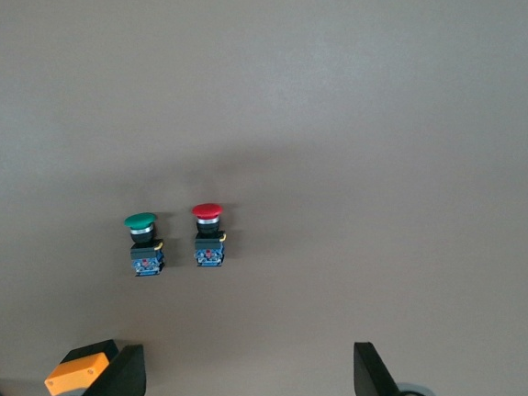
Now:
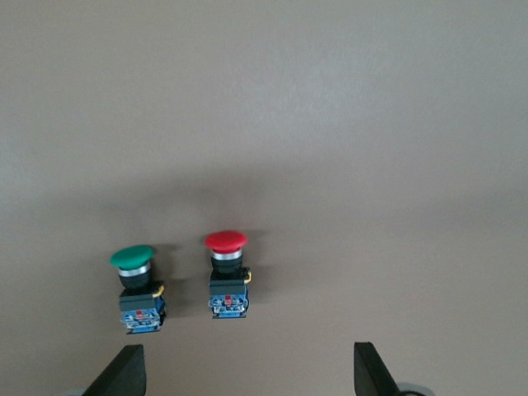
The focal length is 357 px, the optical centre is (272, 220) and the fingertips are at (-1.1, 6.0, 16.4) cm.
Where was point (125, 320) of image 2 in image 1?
[134, 266]
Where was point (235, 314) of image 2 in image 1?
[213, 264]
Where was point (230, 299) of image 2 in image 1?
[209, 252]
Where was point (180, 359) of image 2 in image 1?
[173, 297]
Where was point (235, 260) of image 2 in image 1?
[213, 224]
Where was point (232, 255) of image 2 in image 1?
[211, 221]
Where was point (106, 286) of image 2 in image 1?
[120, 240]
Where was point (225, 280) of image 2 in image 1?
[206, 239]
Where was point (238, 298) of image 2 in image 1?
[215, 252]
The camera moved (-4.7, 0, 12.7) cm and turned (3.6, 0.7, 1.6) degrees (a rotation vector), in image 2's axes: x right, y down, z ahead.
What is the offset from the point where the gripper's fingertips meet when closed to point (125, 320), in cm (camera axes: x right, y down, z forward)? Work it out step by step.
Same point in image 1: (134, 266)
Lens distortion: small
Corrected for the turn = (134, 266) rotated by (-3.6, -0.7, -1.6) degrees = (129, 293)
Parallax in y = 293 − 320 = -27 px
Pixels from centre = 293 − 220 = 73 px
Depth = (focal length × move down − pixels from centre × move ahead) ÷ parallax = (357 × 0 − 73 × 12.7) ÷ (-27) = (0 − 927.1) ÷ (-27) = -927.1 ÷ (-27) = 34.3 cm
Right of the camera ≈ -14.3 cm
Down from the camera ≈ 9.7 cm
From the fingertips = (right, down, depth) − fingertips = (-14.3, 9.7, 34.3) − (-1.1, 6.0, 16.4) = (-13.2, 3.7, 17.9) cm
Would closing now pinch that exact spot? no
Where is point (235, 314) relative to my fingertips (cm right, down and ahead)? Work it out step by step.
Same point in image 1: (213, 264)
Lens distortion: small
Corrected for the turn = (213, 264) rotated by (-3.6, -0.7, -1.6) degrees = (209, 289)
Parallax in x = 209 − 235 = -26 px
Pixels from centre = 209 − 272 = -63 px
Depth = (focal length × move right − pixels from centre × move ahead) ÷ parallax = (357 × (-4.7) − (-63) × 12.7) ÷ (-26) = (-1677.9 − (-800.1)) ÷ (-26) = -877.8 ÷ (-26) = 33.8 cm
Right of the camera = (x − centre x) × depth ÷ focal length = (235 − 272) × 33.8 ÷ 357 = -3.5 cm
Down from the camera = (y − centre y) × depth ÷ focal length = (314 − 220) × 33.8 ÷ 357 = 8.9 cm
From the fingertips = (right, down, depth) − fingertips = (-3.5, 8.9, 33.8) − (-1.1, 6.0, 16.4) = (-2.4, 2.9, 17.4) cm
Would closing now pinch that exact spot? no
